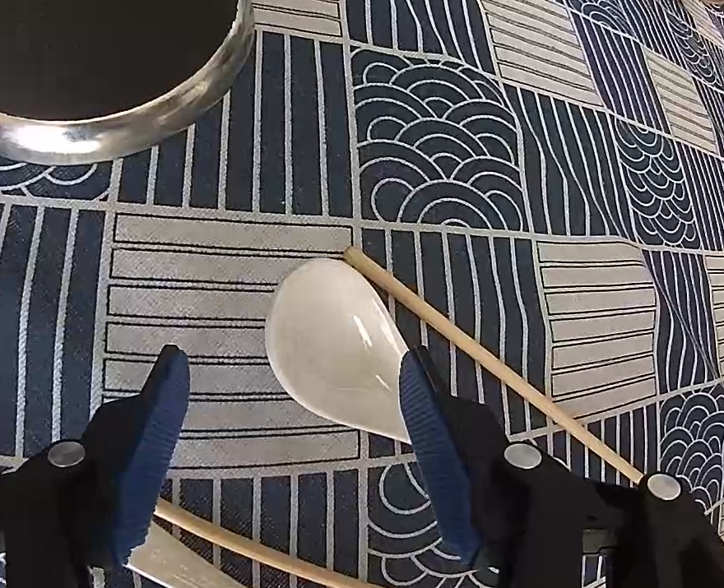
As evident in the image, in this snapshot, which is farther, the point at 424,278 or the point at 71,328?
the point at 424,278

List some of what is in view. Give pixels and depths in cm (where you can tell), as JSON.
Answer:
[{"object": "wooden chopstick", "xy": [314, 571], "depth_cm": 12.8}, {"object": "white ceramic spoon", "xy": [335, 338]}]

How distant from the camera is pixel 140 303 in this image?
12.7cm

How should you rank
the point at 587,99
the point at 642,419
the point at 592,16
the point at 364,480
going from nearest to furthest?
the point at 364,480 → the point at 642,419 → the point at 587,99 → the point at 592,16

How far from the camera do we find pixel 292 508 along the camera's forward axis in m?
0.132

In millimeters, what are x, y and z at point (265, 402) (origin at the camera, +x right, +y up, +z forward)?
(-26, -30, 136)

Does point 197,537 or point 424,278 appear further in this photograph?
point 424,278

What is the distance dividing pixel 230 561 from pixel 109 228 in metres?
0.099

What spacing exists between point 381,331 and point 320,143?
0.067 meters

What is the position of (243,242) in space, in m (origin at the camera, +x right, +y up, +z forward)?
(-0.034, 0.015, 0.142)

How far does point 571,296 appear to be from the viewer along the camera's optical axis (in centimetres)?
19.1

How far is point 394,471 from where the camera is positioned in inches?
5.76

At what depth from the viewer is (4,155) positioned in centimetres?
11.6

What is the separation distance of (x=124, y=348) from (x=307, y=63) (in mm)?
114

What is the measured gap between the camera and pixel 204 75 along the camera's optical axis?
0.457 feet

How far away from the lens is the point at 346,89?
0.169m

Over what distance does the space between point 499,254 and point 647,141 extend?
0.489 feet

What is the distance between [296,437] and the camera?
0.450 ft
